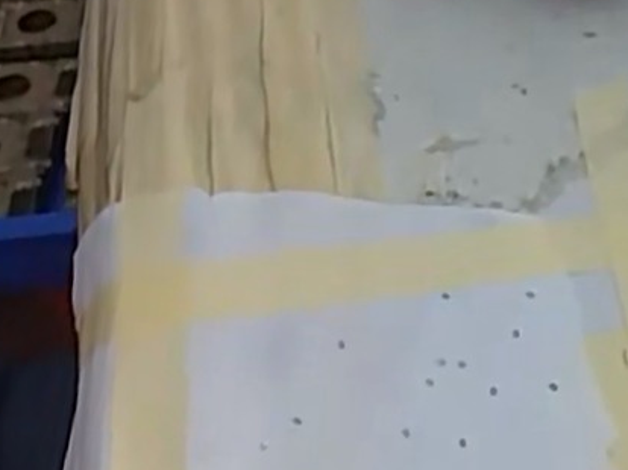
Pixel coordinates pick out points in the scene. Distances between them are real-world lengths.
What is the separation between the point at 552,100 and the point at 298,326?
0.089m

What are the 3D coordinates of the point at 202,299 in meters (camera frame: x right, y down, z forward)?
(-0.023, 0.014, 0.230)

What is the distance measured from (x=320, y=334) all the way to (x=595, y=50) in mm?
107

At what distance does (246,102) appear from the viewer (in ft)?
0.843

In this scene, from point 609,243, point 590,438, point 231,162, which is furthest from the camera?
point 231,162

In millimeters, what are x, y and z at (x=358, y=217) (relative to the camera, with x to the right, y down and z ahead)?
(10, -4, 240)

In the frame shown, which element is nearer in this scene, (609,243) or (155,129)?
(609,243)

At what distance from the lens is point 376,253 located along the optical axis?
0.232 metres

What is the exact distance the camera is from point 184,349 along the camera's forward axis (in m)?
0.220

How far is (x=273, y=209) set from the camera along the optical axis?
242 mm

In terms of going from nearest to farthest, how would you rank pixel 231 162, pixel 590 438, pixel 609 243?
1. pixel 590 438
2. pixel 609 243
3. pixel 231 162

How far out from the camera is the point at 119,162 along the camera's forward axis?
0.257m

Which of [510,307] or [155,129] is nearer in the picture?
[510,307]

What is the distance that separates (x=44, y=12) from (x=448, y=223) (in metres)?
0.556

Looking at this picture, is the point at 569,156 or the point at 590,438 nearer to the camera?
the point at 590,438

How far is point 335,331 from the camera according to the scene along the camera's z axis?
0.722 ft

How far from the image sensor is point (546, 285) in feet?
0.728

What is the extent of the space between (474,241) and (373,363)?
3.7 cm

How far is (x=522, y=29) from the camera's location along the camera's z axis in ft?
0.903

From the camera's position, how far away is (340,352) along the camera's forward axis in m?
0.218

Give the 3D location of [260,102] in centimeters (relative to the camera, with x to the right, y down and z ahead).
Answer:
(-1.3, -3.1, 25.5)
